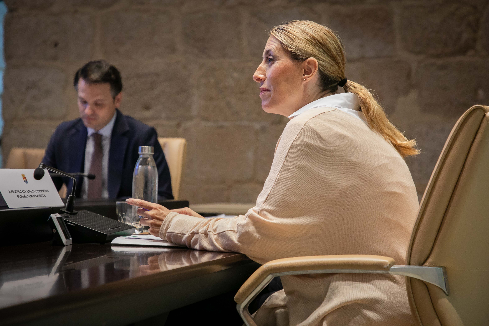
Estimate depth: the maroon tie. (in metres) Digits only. 2.55
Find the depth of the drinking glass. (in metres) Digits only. 1.77
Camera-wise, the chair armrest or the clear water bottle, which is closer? chair armrest
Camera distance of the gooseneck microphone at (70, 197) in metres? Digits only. 1.61
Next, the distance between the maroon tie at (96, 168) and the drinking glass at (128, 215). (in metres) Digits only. 0.83
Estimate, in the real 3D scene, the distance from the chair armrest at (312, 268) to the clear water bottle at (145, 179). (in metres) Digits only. 0.73
